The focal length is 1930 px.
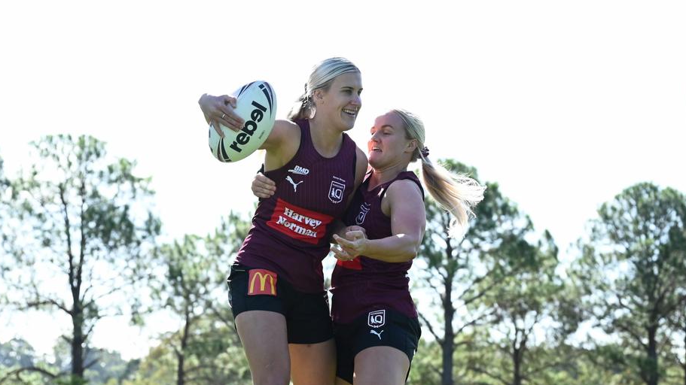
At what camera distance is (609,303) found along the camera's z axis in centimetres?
7839

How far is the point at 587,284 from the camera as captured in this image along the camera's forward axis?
258ft

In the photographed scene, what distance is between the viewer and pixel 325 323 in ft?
33.1

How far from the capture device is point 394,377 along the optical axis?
31.1ft

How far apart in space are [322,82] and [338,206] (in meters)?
0.67

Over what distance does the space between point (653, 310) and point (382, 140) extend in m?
68.2

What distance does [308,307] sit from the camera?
9.97 meters

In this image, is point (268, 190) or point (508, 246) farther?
point (508, 246)

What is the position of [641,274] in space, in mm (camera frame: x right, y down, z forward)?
(12090, 3303, 77821)

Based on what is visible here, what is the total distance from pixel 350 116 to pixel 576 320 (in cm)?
6989

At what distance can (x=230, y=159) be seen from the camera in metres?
9.96

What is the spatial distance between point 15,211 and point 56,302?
3.85 meters

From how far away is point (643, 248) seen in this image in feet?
256

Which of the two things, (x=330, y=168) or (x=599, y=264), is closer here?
(x=330, y=168)

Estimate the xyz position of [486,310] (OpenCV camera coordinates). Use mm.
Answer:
(5888, 4881, 79283)

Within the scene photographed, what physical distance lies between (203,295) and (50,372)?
7018 mm

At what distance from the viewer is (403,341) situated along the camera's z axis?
9.74 metres

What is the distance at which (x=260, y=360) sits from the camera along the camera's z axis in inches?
368

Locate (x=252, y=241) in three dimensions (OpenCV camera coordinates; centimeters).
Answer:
(-47, 26, 1007)

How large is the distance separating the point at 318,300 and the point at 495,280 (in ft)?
220
